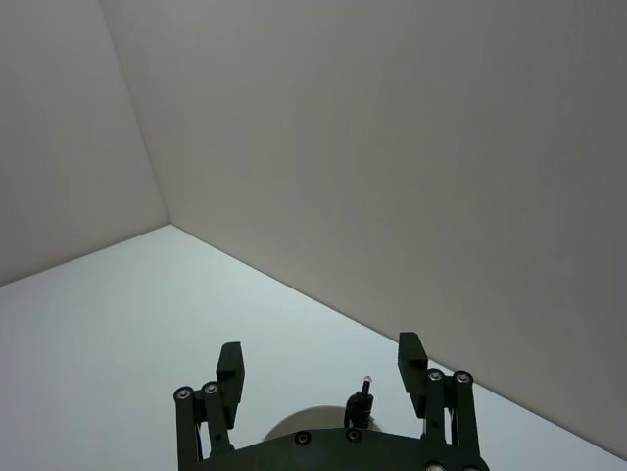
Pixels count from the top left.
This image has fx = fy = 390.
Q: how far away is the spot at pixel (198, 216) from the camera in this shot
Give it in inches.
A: 31.9 in
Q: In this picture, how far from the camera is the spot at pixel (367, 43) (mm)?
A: 346 mm
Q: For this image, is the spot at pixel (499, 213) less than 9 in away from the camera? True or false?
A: false
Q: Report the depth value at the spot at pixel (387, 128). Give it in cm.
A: 36.7 cm
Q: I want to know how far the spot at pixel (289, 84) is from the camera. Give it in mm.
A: 446 mm
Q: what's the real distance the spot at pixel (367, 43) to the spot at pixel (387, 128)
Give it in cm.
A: 7.7 cm
